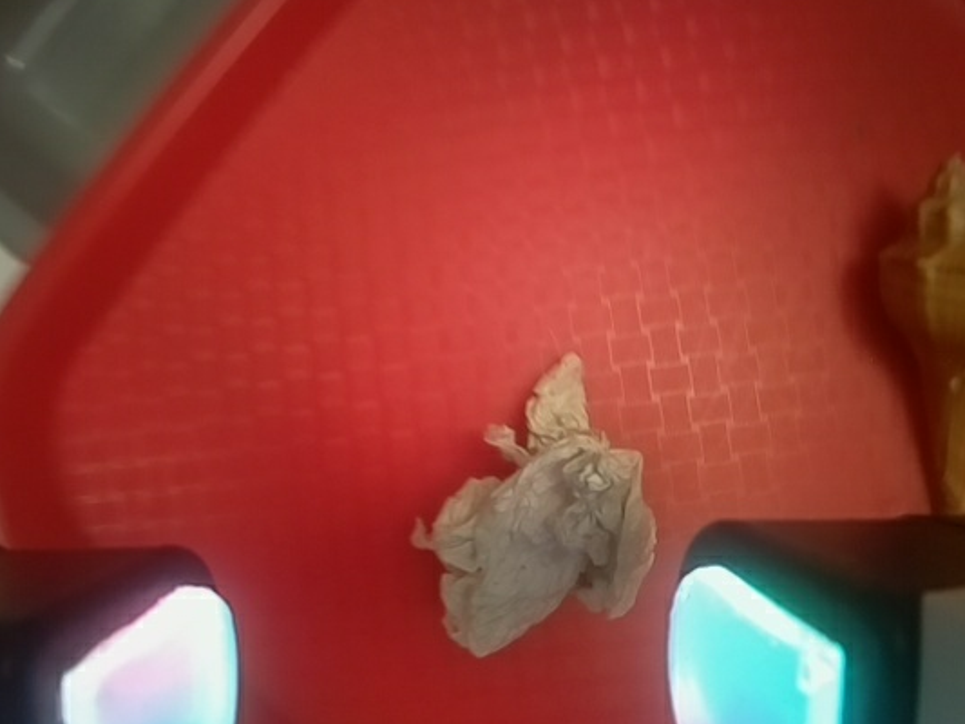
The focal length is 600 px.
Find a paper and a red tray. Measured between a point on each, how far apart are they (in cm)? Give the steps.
Paper: pixel (540, 534), depth ≈ 10.4 cm
Red tray: pixel (468, 152), depth ≈ 15.6 cm
Offset in the image plane ≈ 8.6 cm
Depth offset = 15.6 - 10.4 = 5.2 cm
Total distance = √(offset in the image plane² + depth offset²) = √(8.6² + 5.2²) = 10.0 cm
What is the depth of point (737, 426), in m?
0.143
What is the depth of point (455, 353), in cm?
15.2
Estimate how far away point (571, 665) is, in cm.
14.2
